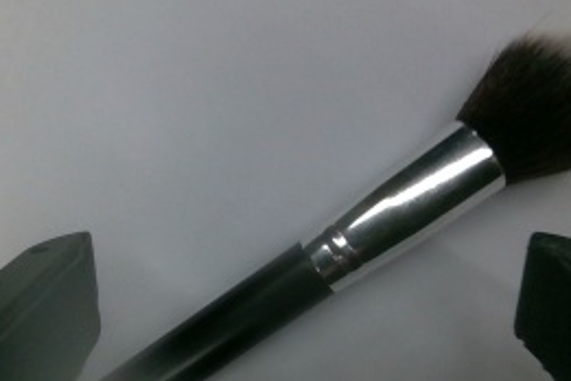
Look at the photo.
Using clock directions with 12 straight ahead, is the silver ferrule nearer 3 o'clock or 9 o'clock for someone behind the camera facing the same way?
3 o'clock.
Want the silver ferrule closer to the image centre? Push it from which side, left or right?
Right.
